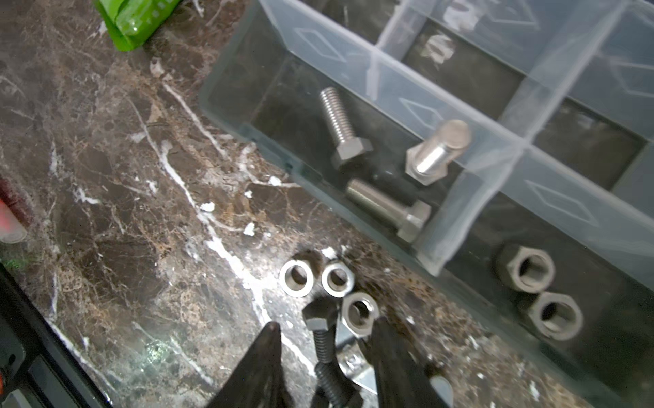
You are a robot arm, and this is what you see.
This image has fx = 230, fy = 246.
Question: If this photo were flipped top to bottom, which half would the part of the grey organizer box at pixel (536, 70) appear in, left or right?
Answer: right

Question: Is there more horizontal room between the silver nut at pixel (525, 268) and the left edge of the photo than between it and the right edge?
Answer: yes

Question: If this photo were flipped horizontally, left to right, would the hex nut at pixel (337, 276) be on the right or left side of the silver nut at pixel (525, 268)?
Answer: right

